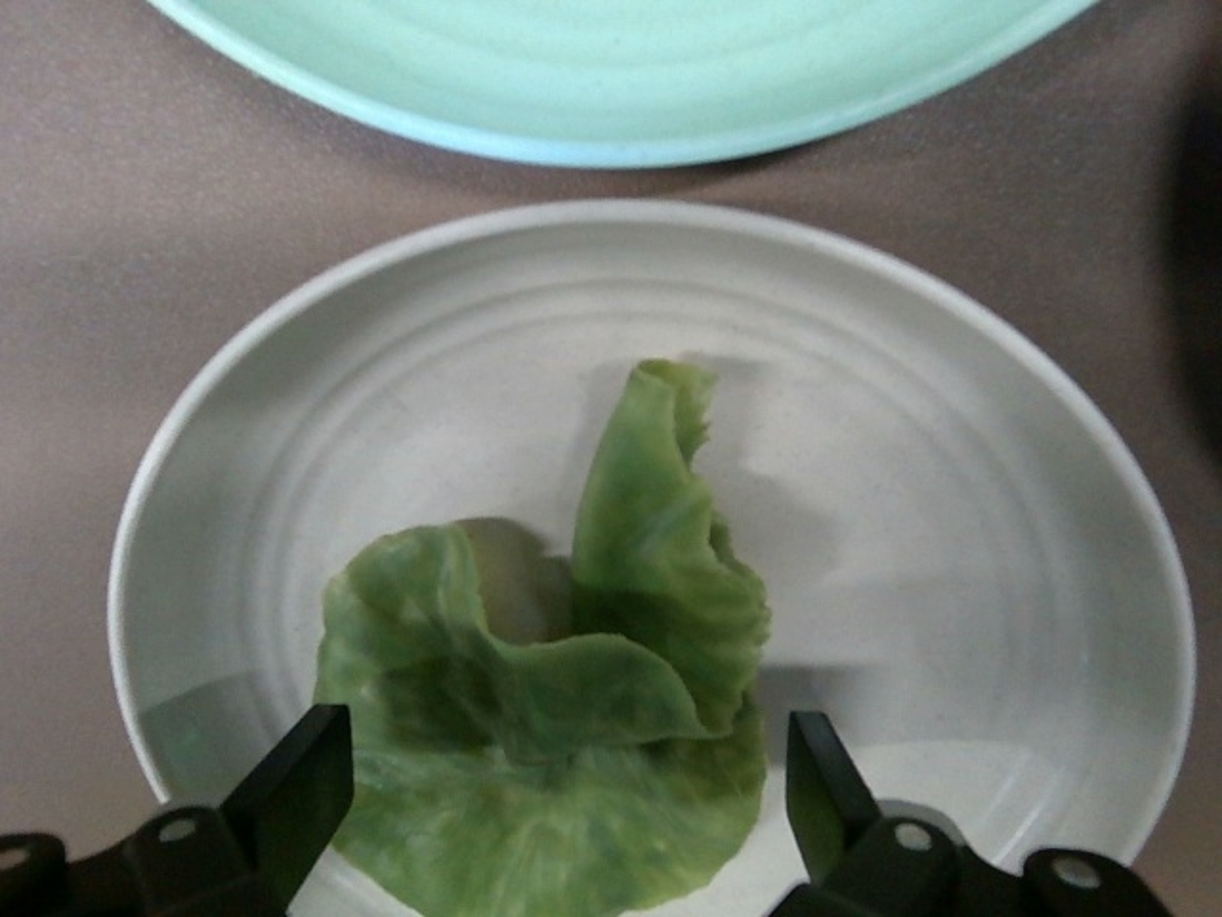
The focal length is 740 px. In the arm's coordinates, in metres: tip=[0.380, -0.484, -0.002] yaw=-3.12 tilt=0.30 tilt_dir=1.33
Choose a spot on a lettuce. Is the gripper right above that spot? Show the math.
Lettuce: pixel (554, 746)
Where the gripper would land: (570, 746)
Error right in the picture ≈ -0.001 m
Error up in the picture ≈ 0.014 m
Picture right, in the arm's axes = (cos(yaw), sin(yaw)) = (cos(-3.12), sin(-3.12)) = (-1.000, -0.022)
Picture up, in the arm's axes = (-sin(yaw), cos(yaw)) = (0.022, -1.000)
Move = error right * picture right + error up * picture up = -0.001 * (-1.000, -0.022) + 0.014 * (0.022, -1.000) = (0.001, -0.014) m
New position = tip + move = (0.380, -0.484) + (0.001, -0.014) = (0.381, -0.498) m
Length of the move = sqrt(0.001^2 + (-0.014)^2) = 0.014 m
Lined up (within 0.02 m)? 0.014 < 0.02, so yes
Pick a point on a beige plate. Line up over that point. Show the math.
Beige plate: pixel (917, 499)
Where the gripper would land: (570, 746)
Error right in the picture ≈ 0.065 m
Error up in the picture ≈ 0.065 m
Picture right, in the arm's axes = (cos(yaw), sin(yaw)) = (cos(-3.12), sin(-3.12)) = (-1.000, -0.022)
Picture up, in the arm's axes = (-sin(yaw), cos(yaw)) = (0.022, -1.000)
Move = error right * picture right + error up * picture up = 0.065 * (-1.000, -0.022) + 0.065 * (0.022, -1.000) = (-0.064, -0.066) m
New position = tip + move = (0.380, -0.484) + (-0.064, -0.066) = (0.316, -0.550) m
Length of the move = sqrt((-0.064)^2 + (-0.066)^2) = 0.092 m
Lined up before the move (within 0.02 m)? 0.092 >= 0.02, so no
